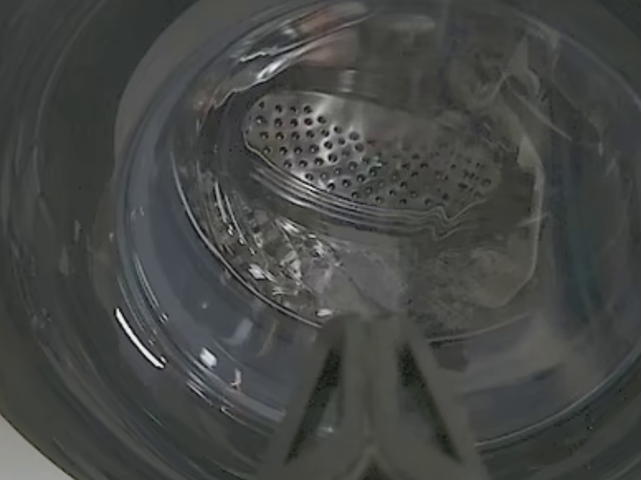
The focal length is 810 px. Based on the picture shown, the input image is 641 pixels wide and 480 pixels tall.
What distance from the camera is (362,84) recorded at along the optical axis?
1.371ft

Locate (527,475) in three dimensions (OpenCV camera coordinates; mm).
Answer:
(131, 149, 505)

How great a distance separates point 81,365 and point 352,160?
0.195 metres

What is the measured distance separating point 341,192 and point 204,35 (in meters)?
0.128

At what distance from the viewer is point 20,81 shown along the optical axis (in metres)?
0.385

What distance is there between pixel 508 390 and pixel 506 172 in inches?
5.88

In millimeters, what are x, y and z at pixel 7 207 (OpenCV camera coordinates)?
(-159, -17, 423)

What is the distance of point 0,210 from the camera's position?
424mm

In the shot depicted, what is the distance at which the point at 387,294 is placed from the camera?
50.1 cm

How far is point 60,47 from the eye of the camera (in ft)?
1.230

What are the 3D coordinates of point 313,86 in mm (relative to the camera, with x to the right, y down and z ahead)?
(-4, -80, 419)

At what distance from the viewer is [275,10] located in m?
0.377

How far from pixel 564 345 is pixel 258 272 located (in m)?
0.189

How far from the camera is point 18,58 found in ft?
1.237

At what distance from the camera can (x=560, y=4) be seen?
0.349 metres

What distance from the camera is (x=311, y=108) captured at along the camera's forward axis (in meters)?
0.429

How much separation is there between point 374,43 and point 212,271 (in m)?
0.174

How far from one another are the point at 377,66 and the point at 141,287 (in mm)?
185
